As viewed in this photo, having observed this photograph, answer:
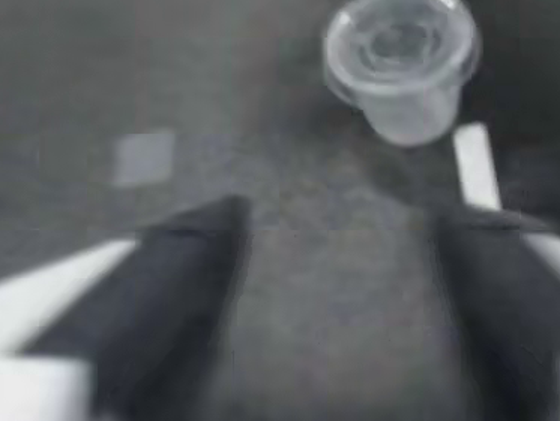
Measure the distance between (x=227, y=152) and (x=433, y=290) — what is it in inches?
3.59

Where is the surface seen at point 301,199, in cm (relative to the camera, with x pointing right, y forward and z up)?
(0.7, 30.3, 0.4)

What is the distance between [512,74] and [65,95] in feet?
0.54

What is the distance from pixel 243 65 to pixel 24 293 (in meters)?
0.27

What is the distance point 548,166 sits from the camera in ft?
0.94

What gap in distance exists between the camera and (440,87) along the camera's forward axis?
28.2cm

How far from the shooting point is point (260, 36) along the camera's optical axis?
1.168ft

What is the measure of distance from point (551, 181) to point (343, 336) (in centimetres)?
7.9

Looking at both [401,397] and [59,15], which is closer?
[401,397]

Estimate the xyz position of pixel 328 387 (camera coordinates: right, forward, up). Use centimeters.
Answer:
(1.3, 26.1, -4.8)

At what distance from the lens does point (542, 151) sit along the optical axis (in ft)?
0.96

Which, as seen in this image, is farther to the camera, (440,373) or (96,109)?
(96,109)

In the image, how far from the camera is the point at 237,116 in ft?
1.09

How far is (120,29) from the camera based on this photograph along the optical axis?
1.241 ft

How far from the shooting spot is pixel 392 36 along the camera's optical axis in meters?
0.29

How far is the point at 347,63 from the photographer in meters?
0.29

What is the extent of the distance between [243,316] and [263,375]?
2.1 cm

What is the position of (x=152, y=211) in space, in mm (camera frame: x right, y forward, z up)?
(-42, 315, 0)

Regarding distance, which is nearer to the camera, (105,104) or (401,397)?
(401,397)

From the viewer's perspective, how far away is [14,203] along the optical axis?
33.3cm

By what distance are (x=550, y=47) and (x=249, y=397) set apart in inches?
6.09
